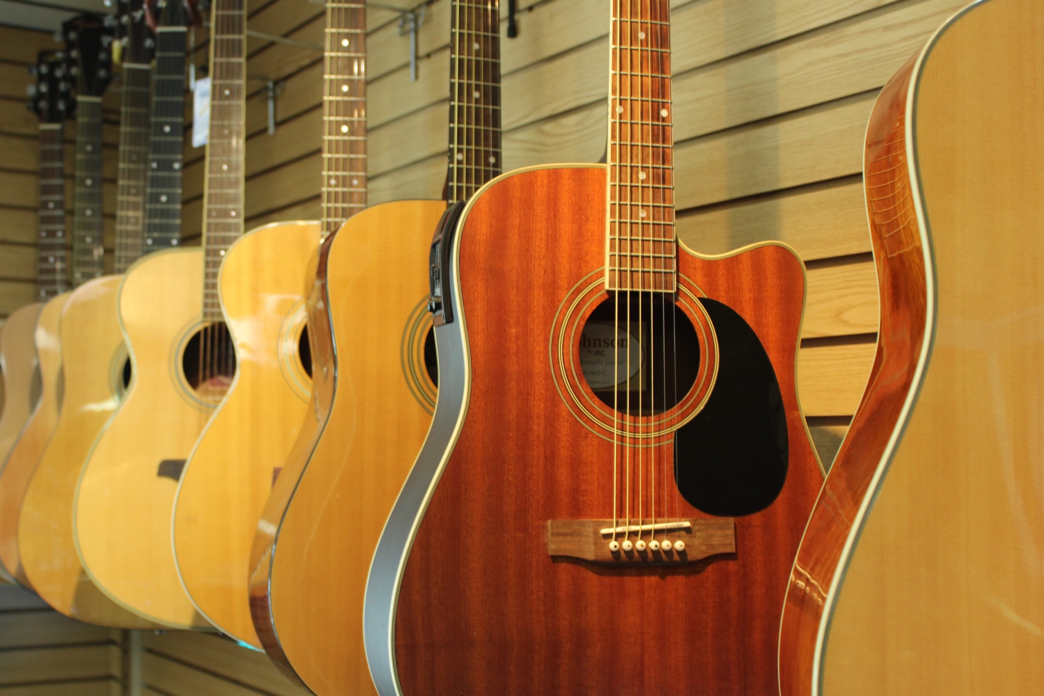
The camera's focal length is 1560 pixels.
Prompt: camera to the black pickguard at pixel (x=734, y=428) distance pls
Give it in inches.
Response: Roughly 51.7 in from the viewpoint.

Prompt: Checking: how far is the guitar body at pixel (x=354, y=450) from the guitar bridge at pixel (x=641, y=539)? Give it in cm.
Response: About 34.5 cm, straight-line.

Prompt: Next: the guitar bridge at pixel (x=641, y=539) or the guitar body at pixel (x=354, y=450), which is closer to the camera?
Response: The guitar bridge is in front.

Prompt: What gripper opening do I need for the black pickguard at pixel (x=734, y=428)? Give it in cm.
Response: About 8.9 cm.

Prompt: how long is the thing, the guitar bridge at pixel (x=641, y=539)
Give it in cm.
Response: 15.3 cm.

